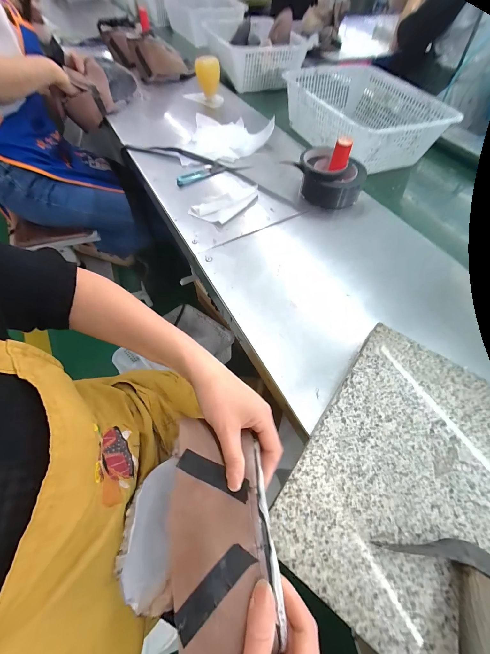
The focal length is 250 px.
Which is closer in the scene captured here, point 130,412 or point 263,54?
point 130,412

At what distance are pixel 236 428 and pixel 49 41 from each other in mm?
1776

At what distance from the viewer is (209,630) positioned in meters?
0.18

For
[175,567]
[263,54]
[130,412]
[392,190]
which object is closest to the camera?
[175,567]

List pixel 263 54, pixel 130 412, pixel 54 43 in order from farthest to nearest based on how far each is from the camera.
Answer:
pixel 54 43 → pixel 263 54 → pixel 130 412

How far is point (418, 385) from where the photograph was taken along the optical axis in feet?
1.02

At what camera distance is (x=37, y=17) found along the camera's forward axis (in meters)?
1.19

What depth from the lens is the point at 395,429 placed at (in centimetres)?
28.6

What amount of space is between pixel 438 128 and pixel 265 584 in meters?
0.87

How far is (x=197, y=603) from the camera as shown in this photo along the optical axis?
191mm

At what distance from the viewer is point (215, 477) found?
241 mm

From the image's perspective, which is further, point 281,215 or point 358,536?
point 281,215

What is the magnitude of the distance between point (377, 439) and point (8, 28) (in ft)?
3.79

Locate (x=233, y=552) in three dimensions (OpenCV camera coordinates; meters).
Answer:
(-0.010, 0.185, 0.206)

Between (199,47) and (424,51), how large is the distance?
3.267 ft

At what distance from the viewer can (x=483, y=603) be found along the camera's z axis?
0.659 feet

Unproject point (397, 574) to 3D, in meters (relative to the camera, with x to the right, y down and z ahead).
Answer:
(0.137, 0.223, 0.226)

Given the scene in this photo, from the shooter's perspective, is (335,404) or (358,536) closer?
(358,536)

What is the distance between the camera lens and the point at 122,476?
0.827ft

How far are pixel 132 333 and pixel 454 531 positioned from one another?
37.7cm

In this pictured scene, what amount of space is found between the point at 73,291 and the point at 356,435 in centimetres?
35.9

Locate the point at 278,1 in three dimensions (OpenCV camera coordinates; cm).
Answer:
(20.6, -202.8, 156.0)

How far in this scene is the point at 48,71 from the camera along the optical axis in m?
0.67
